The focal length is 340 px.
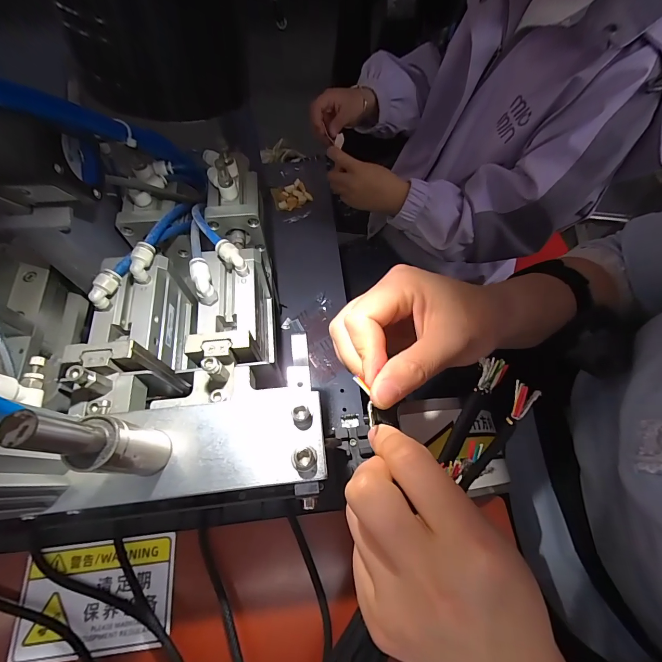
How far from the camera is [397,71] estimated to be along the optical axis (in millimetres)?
432

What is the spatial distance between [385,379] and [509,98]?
42.0 centimetres

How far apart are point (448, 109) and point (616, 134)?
21.9 cm

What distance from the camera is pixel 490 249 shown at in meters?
0.417

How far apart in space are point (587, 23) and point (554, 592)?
1.673ft

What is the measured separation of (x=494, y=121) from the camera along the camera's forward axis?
0.421 m

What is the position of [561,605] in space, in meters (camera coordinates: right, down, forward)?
(0.186, 0.221, 0.270)

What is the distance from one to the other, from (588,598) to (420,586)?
10.01 inches

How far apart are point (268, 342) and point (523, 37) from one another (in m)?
0.429

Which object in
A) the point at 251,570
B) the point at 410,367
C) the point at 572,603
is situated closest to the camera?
the point at 410,367

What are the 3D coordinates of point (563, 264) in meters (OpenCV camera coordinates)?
(0.180, -0.052, 0.260)

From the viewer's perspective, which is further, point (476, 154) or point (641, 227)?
point (476, 154)

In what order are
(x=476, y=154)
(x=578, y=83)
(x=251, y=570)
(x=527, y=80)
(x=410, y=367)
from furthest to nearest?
(x=476, y=154) → (x=527, y=80) → (x=578, y=83) → (x=251, y=570) → (x=410, y=367)

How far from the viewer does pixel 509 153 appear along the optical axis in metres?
0.414

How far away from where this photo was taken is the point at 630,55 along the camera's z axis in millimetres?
312

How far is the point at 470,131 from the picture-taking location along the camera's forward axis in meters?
0.445

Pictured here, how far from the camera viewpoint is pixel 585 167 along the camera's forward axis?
1.162ft

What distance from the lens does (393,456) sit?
0.444 feet

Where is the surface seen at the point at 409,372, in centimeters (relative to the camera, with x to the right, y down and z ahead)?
(3.8, 2.0, 16.3)

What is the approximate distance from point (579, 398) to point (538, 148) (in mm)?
280

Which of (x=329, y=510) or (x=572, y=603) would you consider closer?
(x=329, y=510)

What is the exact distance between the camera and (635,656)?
0.249 metres

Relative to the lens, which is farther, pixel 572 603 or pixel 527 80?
pixel 527 80
